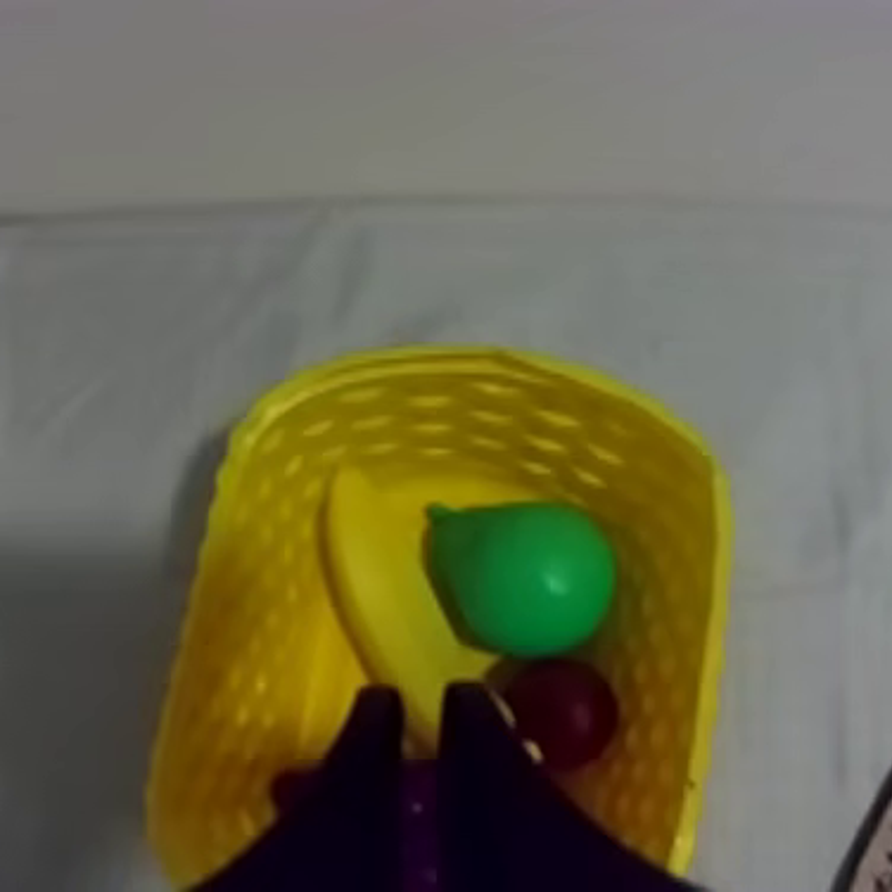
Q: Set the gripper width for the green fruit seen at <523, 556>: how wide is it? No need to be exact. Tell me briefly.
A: The width across the green fruit seen at <523, 556> works out to 0.08 m.
